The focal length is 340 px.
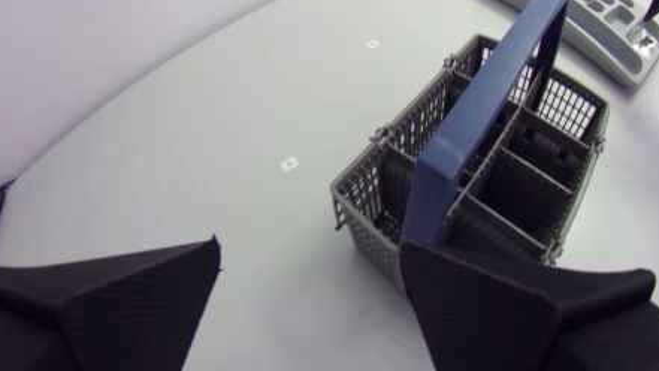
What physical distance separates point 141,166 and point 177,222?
12.8 centimetres

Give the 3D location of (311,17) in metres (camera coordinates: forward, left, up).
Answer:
(0.548, 0.029, 0.297)

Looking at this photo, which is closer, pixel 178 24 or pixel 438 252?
pixel 438 252

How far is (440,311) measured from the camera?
3.27 inches

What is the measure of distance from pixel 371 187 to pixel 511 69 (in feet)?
0.524

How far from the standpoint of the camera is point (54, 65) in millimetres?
436

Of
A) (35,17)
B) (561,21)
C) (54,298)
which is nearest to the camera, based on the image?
(54,298)

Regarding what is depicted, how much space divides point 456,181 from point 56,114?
710 millimetres

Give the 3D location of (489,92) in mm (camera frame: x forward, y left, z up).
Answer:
(128, -68, 38)

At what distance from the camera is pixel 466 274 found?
70 millimetres

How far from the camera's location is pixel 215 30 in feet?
1.963

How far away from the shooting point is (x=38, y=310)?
0.124 ft

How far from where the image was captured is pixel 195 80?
516 mm

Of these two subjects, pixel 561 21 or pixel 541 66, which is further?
pixel 541 66

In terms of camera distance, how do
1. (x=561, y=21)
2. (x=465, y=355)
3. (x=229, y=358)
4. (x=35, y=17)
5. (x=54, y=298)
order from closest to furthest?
(x=54, y=298), (x=465, y=355), (x=561, y=21), (x=229, y=358), (x=35, y=17)

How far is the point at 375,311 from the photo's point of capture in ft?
0.966

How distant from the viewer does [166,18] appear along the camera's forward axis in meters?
0.521

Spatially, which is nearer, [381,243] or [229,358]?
[381,243]

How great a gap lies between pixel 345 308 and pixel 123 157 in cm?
40.2

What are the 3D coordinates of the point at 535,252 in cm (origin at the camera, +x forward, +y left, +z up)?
(19.2, -13.6, -4.6)

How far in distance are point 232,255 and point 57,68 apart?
0.494m

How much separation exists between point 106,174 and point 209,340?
0.320 m

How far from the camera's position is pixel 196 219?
1.241 feet
